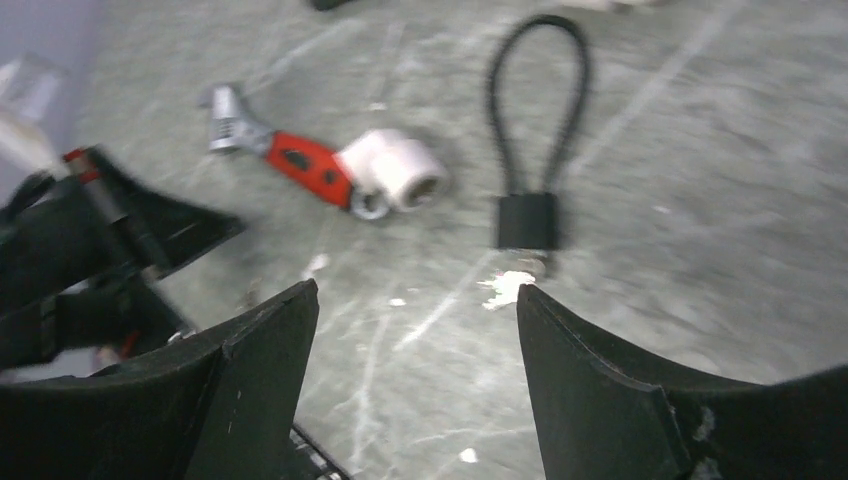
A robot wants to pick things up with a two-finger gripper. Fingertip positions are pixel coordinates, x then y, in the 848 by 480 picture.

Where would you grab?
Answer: [[487, 225], [581, 222]]

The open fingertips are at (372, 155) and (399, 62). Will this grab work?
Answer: No

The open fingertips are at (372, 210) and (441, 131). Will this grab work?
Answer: Yes

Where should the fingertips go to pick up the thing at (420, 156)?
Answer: [[390, 216], [420, 122]]

